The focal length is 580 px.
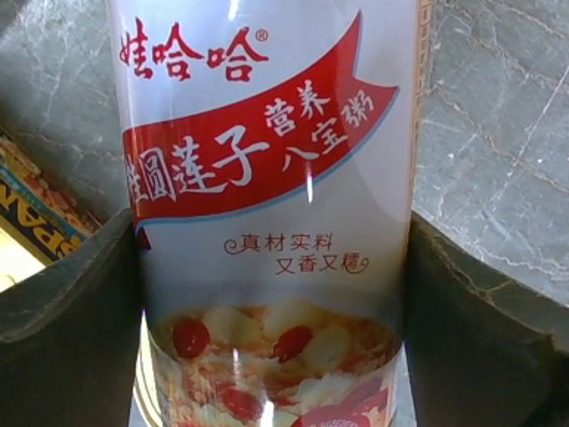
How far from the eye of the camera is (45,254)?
6.63 inches

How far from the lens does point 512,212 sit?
229 millimetres

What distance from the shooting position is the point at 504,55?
20.4cm

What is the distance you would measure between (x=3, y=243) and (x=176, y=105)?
93mm

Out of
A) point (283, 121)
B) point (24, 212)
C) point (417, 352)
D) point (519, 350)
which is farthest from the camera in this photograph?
point (24, 212)

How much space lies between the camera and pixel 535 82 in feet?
0.69

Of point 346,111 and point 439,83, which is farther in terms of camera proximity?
point 439,83

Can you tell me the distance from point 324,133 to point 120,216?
59mm

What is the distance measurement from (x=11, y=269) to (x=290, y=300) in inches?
3.80

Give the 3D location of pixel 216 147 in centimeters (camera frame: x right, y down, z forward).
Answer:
(-1.2, -1.1, 9.8)

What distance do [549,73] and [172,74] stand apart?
0.542 feet

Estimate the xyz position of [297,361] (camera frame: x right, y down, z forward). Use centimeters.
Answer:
(0.3, 2.9, 11.7)

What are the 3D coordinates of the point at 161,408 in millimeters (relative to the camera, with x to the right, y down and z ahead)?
(-29, 46, 140)

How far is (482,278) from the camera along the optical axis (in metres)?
0.10

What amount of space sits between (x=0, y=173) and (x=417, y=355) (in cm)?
13.3

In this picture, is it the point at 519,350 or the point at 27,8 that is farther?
the point at 27,8

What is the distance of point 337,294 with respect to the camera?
0.372 feet

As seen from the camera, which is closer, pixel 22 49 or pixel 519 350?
pixel 519 350

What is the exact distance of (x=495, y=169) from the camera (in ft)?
0.72

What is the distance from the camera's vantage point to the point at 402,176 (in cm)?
11.2

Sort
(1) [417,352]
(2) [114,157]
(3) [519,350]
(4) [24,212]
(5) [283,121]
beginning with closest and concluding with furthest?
(3) [519,350]
(5) [283,121]
(1) [417,352]
(4) [24,212]
(2) [114,157]

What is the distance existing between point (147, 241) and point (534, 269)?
7.09 inches

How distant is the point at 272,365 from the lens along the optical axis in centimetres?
11.7
